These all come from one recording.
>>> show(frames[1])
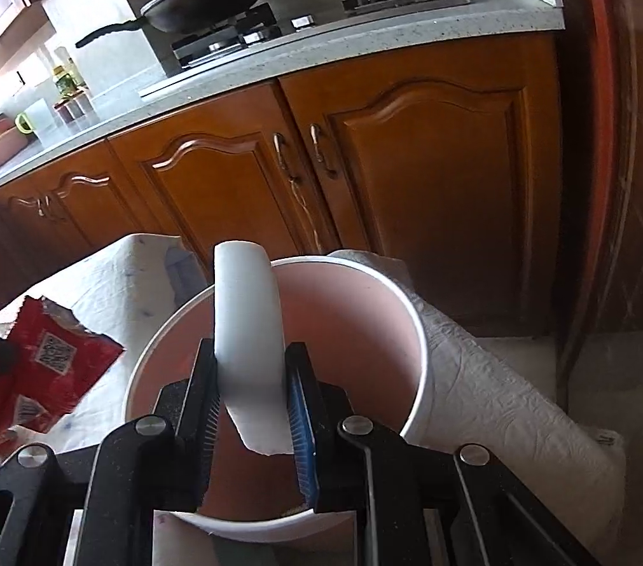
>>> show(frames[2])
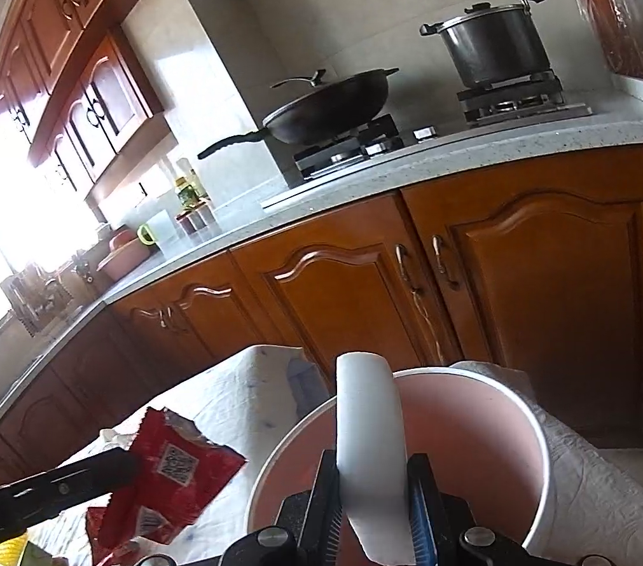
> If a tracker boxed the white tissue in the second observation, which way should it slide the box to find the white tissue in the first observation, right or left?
Left
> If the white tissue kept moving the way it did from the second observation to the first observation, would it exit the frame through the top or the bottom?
The top
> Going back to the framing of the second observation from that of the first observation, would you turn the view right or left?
Left
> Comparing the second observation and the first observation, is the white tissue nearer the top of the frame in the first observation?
Yes
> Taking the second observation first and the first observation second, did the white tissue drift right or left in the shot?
Left
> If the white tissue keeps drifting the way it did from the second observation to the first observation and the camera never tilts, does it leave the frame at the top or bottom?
Top
